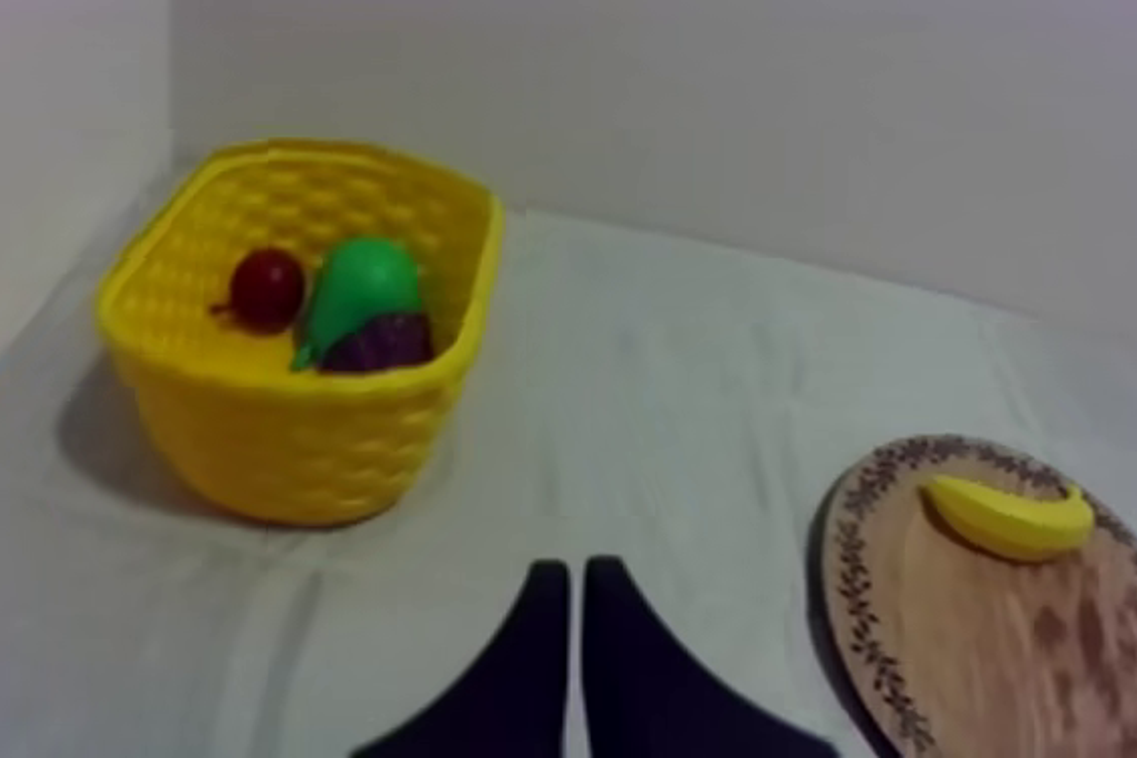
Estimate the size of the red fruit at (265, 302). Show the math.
Real span ≈ 5.2 cm
Endpoints: (263, 334), (271, 249)
Span in the image = √((271 - 263)² + (334 - 249)²) = 85 px
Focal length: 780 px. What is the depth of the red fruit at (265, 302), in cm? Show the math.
Depth = focal length × real span / span in the image = 780 × 5.2 / 85 = 47.7 cm
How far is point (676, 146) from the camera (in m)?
0.632
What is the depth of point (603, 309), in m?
0.568
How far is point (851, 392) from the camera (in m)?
0.529
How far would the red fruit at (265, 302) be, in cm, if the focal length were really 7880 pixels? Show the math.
Depth = focal length × real span / span in the image = 7880 × 5.2 / 85 = 482.1 cm
